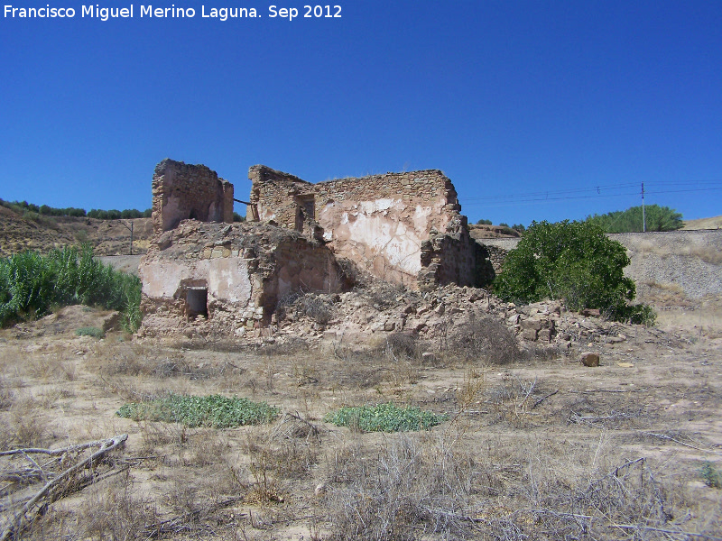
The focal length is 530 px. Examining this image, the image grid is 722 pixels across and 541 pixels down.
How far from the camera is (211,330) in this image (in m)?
12.3

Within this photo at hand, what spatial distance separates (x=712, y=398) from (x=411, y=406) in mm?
3290

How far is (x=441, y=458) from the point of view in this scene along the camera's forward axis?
12.1 ft

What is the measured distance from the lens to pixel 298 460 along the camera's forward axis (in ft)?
13.1

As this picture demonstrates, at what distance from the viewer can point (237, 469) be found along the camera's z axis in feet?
12.9

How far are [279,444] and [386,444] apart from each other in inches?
36.4

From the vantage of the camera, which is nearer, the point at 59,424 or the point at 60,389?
the point at 59,424

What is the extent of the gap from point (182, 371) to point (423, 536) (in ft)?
20.8

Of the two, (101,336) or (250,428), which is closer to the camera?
(250,428)

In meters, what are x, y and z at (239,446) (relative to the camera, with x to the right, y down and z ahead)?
(-1.03, 1.50, 4.51)

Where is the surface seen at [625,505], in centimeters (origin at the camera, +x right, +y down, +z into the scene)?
(145, 129, 292)

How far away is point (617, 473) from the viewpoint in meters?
3.39

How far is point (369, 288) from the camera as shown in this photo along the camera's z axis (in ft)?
46.5

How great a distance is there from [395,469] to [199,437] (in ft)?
6.99

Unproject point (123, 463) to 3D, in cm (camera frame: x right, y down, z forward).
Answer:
(-181, 147, 405)

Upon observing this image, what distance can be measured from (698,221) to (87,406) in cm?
5702

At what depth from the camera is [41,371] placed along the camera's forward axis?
830 cm

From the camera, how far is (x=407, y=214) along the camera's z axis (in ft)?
53.9

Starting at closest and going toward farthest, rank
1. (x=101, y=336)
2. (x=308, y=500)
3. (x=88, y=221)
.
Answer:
(x=308, y=500) → (x=101, y=336) → (x=88, y=221)

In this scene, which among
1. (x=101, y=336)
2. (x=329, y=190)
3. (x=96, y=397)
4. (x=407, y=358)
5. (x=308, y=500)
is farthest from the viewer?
(x=329, y=190)

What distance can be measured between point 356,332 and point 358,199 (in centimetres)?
716

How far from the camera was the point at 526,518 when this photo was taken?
2.94 m

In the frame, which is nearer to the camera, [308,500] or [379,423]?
[308,500]
